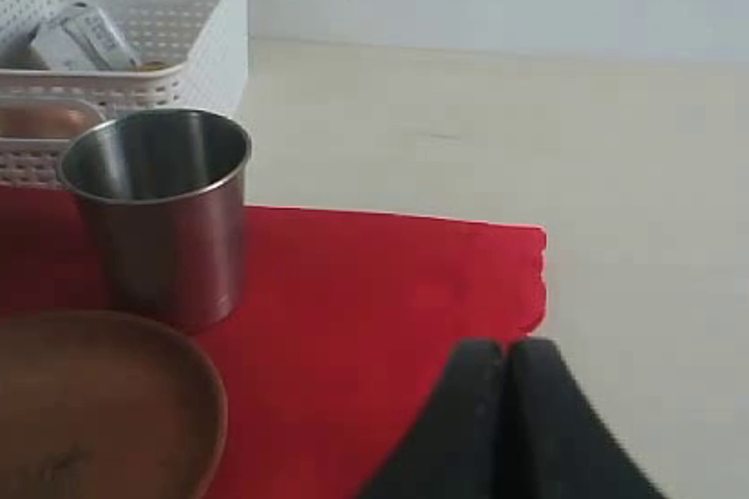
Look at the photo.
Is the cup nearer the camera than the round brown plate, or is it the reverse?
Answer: It looks like the round brown plate is nearer.
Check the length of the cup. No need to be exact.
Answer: It comes to about 9 centimeters.
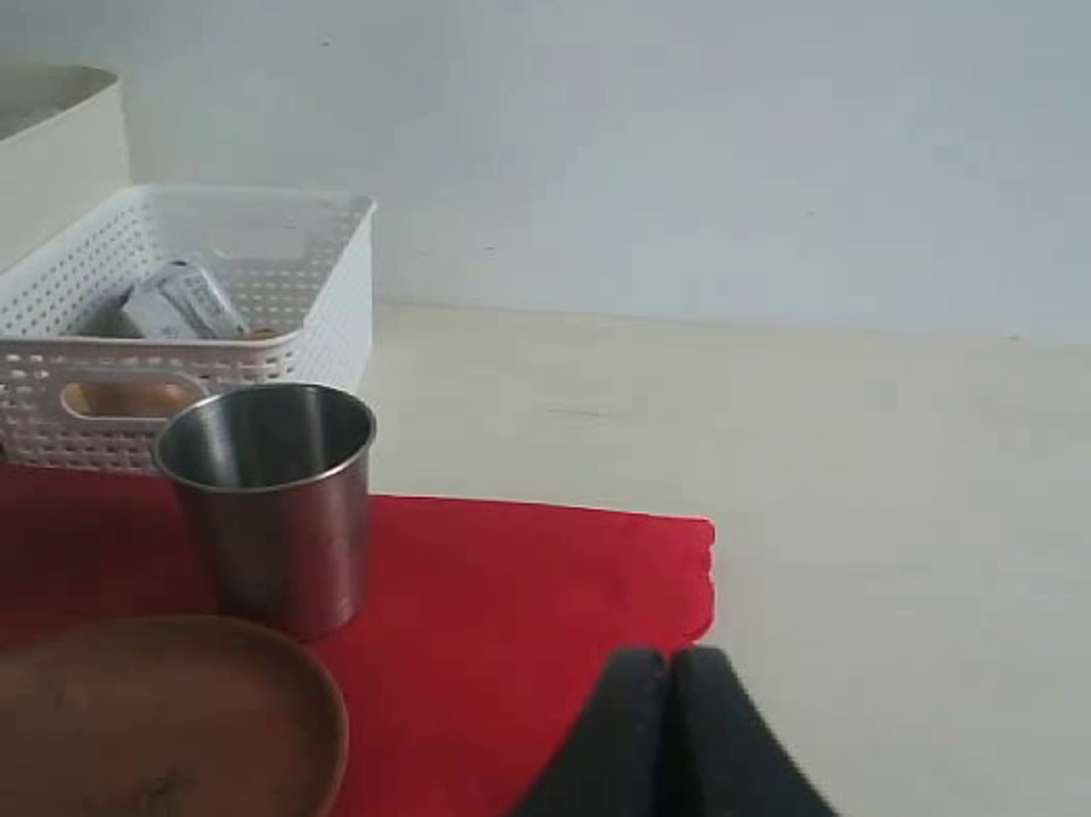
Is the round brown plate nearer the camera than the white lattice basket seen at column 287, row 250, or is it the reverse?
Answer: It looks like the round brown plate is nearer.
